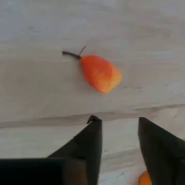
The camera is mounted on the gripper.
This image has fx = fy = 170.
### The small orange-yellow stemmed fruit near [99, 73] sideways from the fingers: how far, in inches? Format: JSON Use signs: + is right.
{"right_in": -0.5}

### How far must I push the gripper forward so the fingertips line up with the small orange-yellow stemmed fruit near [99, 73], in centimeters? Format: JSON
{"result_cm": 2.6}

